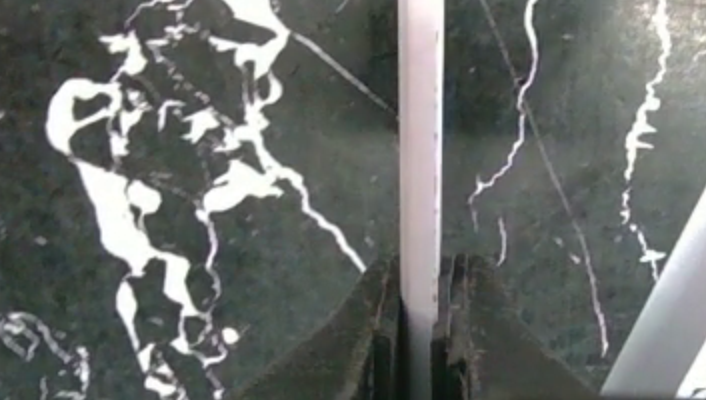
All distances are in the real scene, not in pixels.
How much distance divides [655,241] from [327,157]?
7.8 centimetres

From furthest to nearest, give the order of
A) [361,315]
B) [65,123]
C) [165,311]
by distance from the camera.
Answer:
[165,311] → [65,123] → [361,315]

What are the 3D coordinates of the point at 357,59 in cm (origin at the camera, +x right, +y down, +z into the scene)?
(0.1, -3.0, 18.5)

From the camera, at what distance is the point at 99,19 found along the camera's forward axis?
190 mm

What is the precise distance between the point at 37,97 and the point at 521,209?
0.11 meters

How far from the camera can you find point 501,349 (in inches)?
3.89

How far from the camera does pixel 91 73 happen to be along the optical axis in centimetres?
19.8

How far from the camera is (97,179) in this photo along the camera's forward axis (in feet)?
0.69

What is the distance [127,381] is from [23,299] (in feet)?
0.11

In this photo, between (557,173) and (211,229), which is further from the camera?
(211,229)

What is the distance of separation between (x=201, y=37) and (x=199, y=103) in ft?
0.05

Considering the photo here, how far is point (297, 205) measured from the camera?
20.6 centimetres

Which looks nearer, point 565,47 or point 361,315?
point 361,315

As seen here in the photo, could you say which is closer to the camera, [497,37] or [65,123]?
[497,37]

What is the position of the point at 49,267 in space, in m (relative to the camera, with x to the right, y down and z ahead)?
(-0.074, 0.016, 0.227)

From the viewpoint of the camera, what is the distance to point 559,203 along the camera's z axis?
194 mm

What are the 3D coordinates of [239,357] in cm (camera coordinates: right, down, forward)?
(-2.9, 4.1, 23.4)

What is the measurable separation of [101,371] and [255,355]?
43 mm

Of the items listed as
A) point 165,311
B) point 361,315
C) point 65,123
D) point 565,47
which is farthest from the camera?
point 165,311

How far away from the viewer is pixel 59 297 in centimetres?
23.2

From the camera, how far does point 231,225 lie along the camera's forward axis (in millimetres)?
212

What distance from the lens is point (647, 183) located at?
0.616ft
